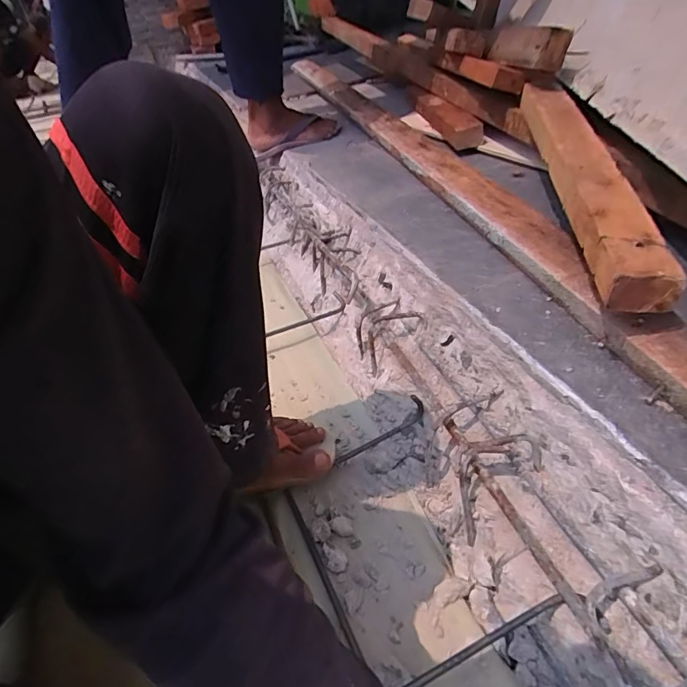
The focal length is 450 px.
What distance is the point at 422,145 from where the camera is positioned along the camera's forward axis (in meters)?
0.772

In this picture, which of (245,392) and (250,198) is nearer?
(250,198)

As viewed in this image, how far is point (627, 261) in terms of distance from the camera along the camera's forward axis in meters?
0.367

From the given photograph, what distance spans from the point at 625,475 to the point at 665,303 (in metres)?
0.143

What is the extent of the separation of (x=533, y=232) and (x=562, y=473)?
0.286 m

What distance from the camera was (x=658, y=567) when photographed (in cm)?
34.2

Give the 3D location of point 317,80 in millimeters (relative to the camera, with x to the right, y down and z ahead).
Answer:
(-71, -723, 1242)

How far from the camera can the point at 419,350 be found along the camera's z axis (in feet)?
1.919

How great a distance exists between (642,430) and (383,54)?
106.6 centimetres

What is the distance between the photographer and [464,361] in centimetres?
53.9

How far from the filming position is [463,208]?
0.646 meters

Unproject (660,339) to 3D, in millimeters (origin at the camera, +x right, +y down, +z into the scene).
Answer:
(272, -3, 388)

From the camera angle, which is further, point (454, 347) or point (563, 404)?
point (454, 347)

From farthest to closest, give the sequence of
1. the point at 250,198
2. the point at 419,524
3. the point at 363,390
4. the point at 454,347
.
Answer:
1. the point at 363,390
2. the point at 454,347
3. the point at 419,524
4. the point at 250,198

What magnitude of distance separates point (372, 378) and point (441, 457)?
149 millimetres

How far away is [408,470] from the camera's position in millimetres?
524

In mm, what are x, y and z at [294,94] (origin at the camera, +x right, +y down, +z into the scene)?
(-143, -722, 1310)

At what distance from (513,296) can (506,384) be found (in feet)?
0.370

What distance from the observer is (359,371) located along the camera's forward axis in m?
0.638

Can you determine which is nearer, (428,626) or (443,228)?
(428,626)

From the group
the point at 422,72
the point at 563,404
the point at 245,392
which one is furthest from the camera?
the point at 422,72

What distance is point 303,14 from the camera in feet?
5.200

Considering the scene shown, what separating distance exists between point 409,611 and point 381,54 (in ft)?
3.878
